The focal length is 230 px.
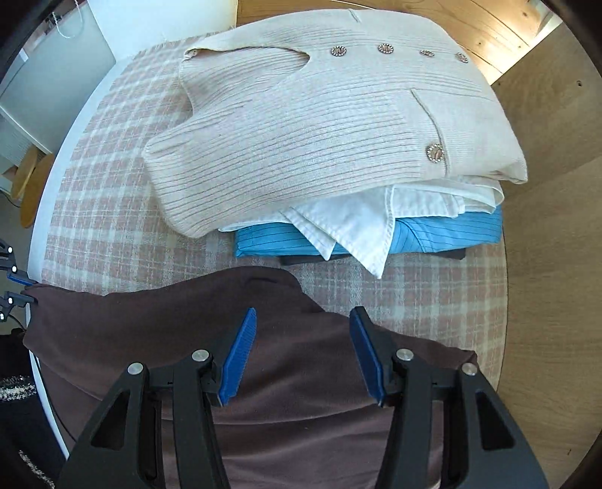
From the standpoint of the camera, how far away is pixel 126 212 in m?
0.23

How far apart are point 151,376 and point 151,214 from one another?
235 millimetres

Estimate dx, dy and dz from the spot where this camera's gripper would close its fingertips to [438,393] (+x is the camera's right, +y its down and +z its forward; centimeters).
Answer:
(4.6, 1.2, -7.0)

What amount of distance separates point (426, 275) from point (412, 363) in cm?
19.6

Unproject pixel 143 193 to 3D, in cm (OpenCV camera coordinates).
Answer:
(-20.2, -7.4, 24.1)

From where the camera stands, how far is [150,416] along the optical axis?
4.8cm

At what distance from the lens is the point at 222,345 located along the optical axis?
8.3 cm

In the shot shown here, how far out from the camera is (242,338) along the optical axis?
0.304ft

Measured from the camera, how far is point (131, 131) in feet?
0.84

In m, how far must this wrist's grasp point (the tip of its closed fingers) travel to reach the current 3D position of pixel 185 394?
0.08

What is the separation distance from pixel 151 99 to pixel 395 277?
1.498 ft

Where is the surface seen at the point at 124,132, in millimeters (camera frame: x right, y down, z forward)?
(-285, -193, 255)

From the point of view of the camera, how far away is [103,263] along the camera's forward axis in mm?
216

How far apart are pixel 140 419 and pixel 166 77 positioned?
48.0 cm

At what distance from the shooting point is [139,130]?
257 mm

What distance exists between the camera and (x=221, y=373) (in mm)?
69

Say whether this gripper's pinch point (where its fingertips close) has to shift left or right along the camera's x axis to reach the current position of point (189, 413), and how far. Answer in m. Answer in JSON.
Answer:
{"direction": "left", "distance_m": 0.034}

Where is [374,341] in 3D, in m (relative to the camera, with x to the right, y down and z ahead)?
(0.029, 0.035, 0.084)

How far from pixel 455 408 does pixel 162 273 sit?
0.27m

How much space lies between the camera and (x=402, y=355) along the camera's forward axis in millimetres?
75

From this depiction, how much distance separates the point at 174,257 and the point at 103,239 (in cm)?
12.2
